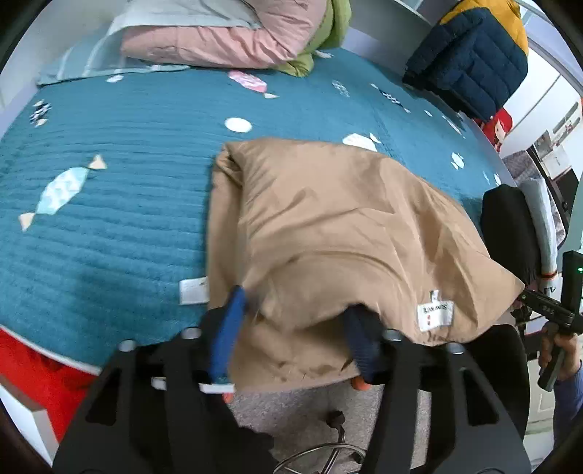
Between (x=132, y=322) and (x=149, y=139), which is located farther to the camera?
(x=149, y=139)

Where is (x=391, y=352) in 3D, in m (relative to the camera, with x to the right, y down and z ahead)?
(0.035, 0.042, 0.066)

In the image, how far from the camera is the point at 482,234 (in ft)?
1.377

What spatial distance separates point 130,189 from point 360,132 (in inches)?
16.73

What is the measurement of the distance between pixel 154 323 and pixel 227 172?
0.563ft

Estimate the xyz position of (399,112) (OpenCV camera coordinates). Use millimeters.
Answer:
(343, -389, 576)

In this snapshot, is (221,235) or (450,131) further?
(450,131)

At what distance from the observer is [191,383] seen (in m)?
0.049

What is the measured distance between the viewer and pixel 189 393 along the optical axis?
0.046 meters

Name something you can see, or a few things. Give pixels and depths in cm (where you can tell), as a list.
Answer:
- white label [435, 314]
- tan puffy jacket [335, 226]
- teal bed [109, 219]: 19.0 cm

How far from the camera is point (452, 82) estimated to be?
2.047 feet

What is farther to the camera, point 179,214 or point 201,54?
point 201,54

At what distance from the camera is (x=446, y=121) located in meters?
0.801

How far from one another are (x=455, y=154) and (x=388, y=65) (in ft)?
2.139

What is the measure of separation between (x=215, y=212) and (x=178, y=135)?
15.9 centimetres

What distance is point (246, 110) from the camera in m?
0.336

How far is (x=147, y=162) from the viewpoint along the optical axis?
0.235 metres

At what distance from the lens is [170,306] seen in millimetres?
180
